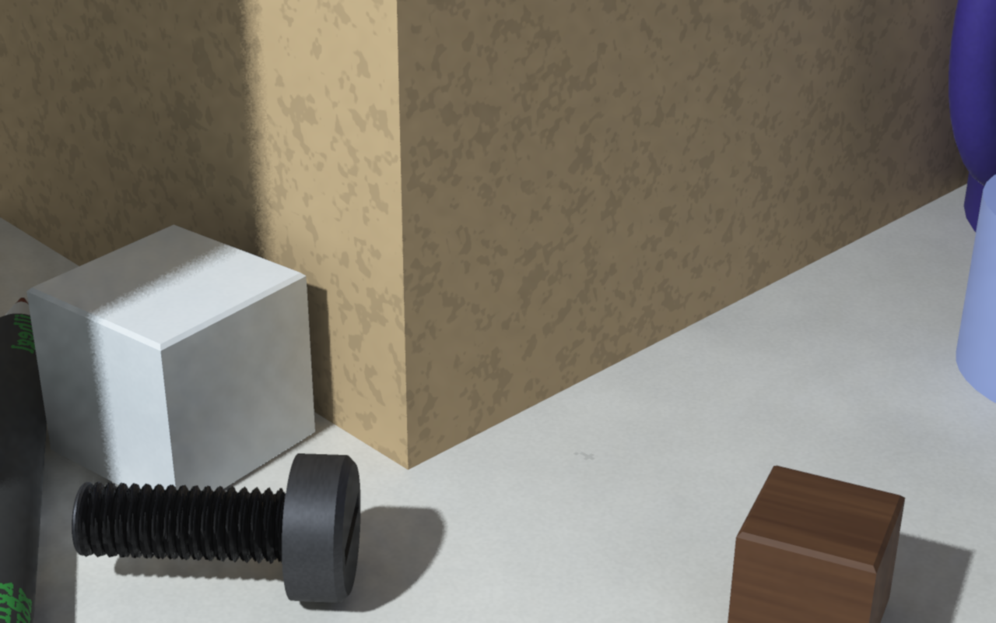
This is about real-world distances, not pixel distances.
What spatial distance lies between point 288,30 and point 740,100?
0.097m

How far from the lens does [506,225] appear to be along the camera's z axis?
27.2 centimetres

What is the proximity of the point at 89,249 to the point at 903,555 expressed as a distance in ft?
0.610

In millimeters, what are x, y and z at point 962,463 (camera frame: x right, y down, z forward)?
(84, 27, 279)

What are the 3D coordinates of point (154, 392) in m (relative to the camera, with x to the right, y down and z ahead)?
(-0.056, 0.013, 0.252)

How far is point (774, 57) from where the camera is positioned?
0.311 metres

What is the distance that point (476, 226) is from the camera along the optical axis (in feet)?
0.873

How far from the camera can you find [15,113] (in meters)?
0.345

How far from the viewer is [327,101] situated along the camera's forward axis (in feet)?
0.843

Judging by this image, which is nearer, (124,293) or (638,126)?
(124,293)

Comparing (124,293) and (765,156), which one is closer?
(124,293)

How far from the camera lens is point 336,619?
0.239 m

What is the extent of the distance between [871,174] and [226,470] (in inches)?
6.68

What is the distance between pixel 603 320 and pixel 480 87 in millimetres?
65

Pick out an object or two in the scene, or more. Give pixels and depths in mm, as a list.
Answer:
- bolt (237, 524): 237 mm
- block (174, 361): 250 mm

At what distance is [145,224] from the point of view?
0.317 m

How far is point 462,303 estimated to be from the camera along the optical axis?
0.887 feet

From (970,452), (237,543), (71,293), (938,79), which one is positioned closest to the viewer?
(237,543)
